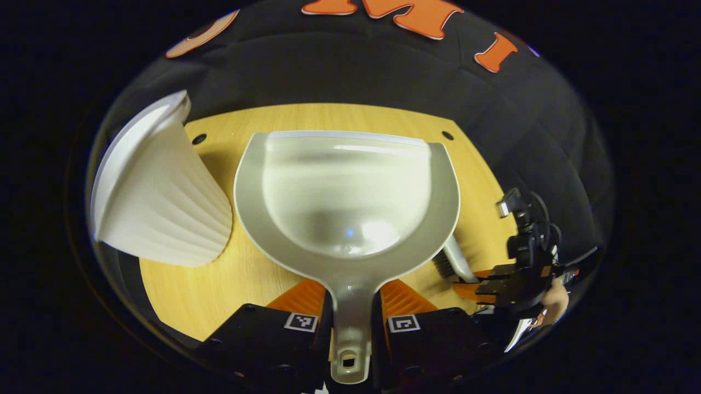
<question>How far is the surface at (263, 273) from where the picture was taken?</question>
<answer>around 7.6 in</answer>
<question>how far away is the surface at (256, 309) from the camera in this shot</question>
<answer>around 2.5 in</answer>
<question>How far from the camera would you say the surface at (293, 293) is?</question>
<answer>around 3.8 in</answer>
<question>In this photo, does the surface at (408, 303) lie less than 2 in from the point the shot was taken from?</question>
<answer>no</answer>
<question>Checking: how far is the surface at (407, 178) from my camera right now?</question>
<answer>around 6.8 in</answer>
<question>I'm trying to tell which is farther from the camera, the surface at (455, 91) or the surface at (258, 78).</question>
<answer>the surface at (455, 91)</answer>
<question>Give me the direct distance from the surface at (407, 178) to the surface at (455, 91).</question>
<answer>around 18.7 in</answer>
